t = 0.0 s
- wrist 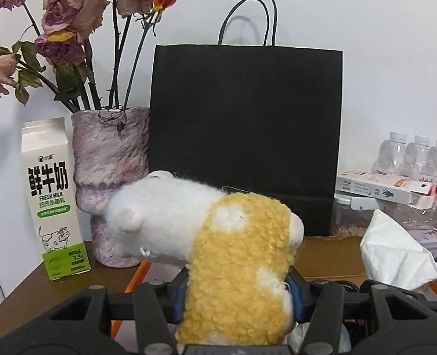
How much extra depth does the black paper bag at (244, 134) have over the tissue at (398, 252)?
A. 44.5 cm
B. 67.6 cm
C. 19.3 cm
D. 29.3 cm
C.

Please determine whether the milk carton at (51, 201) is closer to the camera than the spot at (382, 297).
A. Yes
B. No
B.

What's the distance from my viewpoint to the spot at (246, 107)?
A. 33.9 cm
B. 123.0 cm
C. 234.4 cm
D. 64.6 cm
A.

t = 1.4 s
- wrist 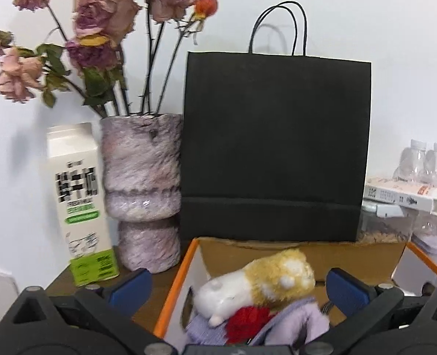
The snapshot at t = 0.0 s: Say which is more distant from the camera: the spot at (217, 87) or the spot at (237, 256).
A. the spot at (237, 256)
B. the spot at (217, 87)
B.

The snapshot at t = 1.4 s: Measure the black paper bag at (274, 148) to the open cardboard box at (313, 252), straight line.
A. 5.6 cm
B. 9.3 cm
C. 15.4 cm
C.

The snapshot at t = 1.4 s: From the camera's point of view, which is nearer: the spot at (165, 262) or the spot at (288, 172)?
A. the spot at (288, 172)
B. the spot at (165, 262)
A.

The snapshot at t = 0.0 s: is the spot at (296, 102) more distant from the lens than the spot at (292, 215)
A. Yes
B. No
A.

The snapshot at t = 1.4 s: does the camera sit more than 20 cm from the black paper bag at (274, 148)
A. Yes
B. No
A.

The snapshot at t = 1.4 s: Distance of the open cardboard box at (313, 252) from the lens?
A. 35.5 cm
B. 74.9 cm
A.

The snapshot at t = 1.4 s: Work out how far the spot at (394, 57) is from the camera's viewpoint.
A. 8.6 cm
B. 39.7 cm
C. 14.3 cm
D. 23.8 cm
B.

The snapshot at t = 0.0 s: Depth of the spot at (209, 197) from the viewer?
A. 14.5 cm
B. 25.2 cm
A.

